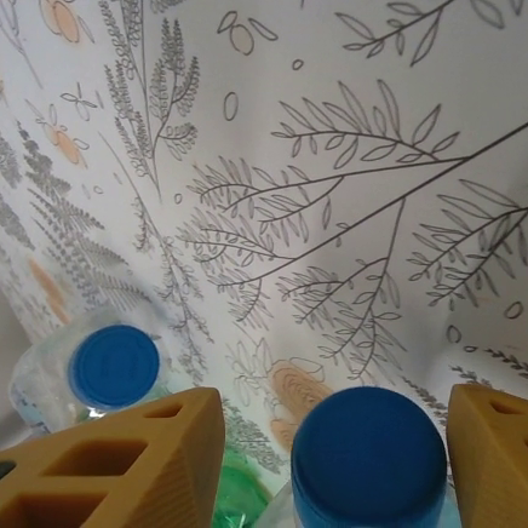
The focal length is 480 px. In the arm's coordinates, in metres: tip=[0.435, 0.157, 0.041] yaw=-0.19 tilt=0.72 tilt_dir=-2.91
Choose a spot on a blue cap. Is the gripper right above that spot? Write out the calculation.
Blue cap: pixel (368, 449)
Spot straight below the gripper: (336, 410)
Offset right in the image ~ 0.010 m
Offset up in the image ~ 0.001 m
Image right, in the arm's axes = (cos(yaw), sin(yaw)) = (cos(-0.19), sin(-0.19)) = (0.982, -0.189)
Image up, in the arm's axes = (-sin(yaw), cos(yaw)) = (0.189, 0.982)
Move = offset right * image right + offset up * image up = 0.010 * (0.982, -0.189) + 0.001 * (0.189, 0.982) = (0.010, -0.001) m
Goal = tip + move = (0.435, 0.157) + (0.010, -0.001) = (0.445, 0.156) m
Distance to move = sqrt(0.010**2 + (-0.001)**2) = 0.010 m
Lined up (within 0.02 m)? 0.010 < 0.02, so yes
